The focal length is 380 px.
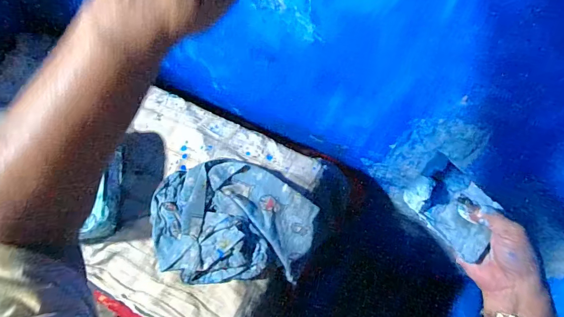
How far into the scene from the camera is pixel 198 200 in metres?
0.635

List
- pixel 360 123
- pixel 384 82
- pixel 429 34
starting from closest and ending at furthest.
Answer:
pixel 429 34 → pixel 384 82 → pixel 360 123

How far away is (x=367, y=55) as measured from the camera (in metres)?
0.526

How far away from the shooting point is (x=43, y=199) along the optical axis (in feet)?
0.865

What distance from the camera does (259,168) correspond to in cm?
65.9

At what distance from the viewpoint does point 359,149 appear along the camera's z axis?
0.745 m

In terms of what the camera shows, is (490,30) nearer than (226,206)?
Yes

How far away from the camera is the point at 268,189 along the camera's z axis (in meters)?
0.659

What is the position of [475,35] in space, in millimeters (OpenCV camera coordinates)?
(208, -132, 408)

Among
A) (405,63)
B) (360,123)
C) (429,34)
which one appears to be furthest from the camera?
(360,123)

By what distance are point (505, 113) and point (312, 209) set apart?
1.064 feet

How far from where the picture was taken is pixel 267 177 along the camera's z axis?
2.167 feet

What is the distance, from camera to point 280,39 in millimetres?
571

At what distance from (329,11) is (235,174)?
310 millimetres

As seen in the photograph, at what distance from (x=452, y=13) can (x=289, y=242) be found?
416 mm

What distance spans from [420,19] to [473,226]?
0.790ft

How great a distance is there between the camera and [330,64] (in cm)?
58.0

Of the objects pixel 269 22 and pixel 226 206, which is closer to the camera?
pixel 269 22

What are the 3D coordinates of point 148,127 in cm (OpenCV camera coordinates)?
(-26.0, -6.1, 74.5)

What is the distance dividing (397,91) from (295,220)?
0.269 m

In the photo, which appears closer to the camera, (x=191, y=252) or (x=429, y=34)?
(x=429, y=34)

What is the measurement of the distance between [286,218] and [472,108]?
333 millimetres

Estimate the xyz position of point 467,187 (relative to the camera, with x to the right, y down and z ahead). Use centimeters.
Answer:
(21.5, 3.3, 44.1)
